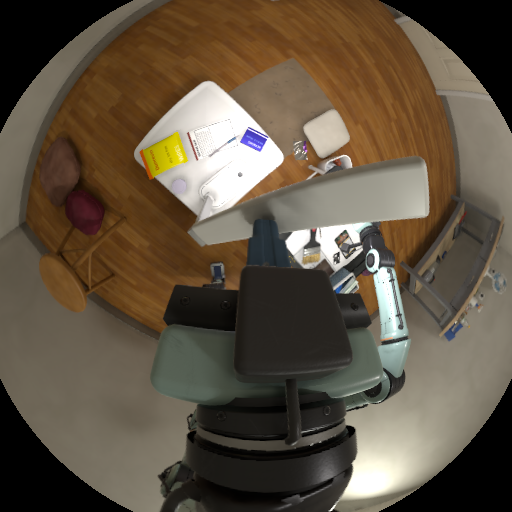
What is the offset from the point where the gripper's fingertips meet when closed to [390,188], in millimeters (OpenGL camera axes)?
(72, 18, 83)

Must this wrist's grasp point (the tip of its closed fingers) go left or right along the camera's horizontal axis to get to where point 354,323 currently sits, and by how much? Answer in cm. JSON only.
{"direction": "right", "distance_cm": 3.7}

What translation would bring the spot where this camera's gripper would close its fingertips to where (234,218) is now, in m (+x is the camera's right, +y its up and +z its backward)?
(-0.030, 0.017, -0.017)

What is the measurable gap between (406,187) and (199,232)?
0.796ft

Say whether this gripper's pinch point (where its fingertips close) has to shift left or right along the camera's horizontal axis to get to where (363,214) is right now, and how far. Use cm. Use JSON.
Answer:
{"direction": "right", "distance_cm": 6.6}

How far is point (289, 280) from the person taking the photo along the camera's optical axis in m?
0.053

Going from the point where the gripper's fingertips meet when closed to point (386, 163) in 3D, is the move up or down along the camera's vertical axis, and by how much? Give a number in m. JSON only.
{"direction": "up", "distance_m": 0.031}

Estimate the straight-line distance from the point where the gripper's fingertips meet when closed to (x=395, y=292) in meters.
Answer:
0.332

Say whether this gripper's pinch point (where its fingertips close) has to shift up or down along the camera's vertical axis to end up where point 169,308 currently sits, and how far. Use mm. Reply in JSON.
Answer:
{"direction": "down", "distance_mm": 44}

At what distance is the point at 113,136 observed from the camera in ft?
1.519

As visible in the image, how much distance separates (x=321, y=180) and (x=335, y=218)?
0.102ft

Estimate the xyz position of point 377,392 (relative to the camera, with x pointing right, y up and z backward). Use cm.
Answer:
(24.6, -27.7, -20.4)

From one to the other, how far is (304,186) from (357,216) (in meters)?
0.043

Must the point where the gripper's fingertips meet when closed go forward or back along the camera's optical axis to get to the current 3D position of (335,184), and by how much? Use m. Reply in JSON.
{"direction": "back", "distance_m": 0.063}

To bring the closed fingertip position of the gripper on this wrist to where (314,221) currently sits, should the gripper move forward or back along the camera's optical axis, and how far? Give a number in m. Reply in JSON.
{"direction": "back", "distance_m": 0.029}

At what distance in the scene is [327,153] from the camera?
694mm

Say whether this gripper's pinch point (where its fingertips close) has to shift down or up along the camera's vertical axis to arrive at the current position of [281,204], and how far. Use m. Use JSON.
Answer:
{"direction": "up", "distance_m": 0.019}

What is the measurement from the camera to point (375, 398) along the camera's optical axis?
201 millimetres

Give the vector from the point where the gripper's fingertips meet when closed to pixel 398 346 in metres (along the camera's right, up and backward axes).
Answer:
(0.276, -0.202, -0.065)

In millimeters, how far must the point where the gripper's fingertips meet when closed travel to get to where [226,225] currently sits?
55
